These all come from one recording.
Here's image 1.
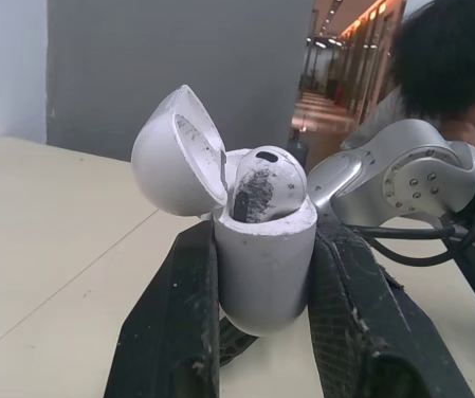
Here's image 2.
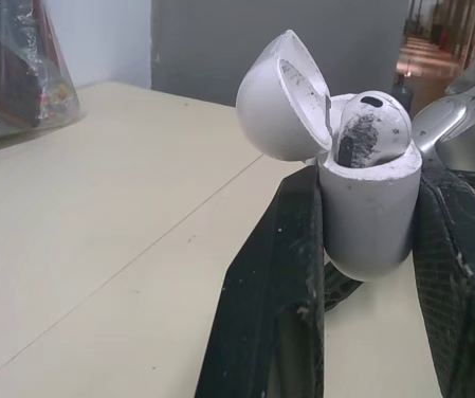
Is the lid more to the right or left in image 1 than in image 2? left
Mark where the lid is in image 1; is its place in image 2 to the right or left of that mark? right
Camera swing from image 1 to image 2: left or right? left
